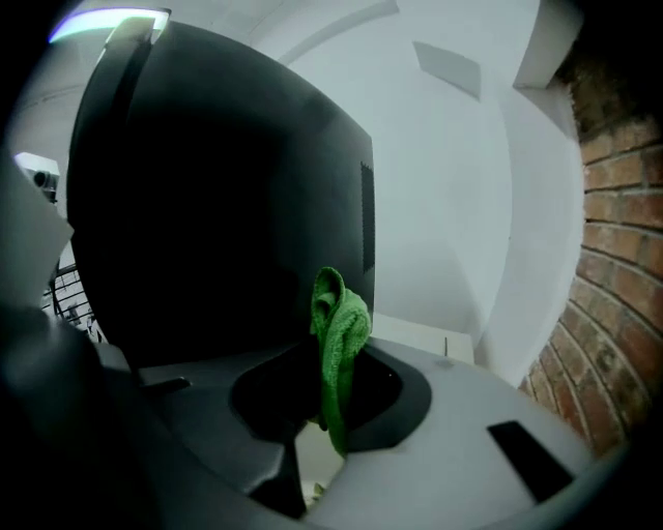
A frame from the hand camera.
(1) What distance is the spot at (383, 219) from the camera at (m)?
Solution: 0.526
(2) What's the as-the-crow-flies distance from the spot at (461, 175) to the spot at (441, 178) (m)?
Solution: 0.062
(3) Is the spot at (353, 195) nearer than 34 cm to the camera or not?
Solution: Yes.
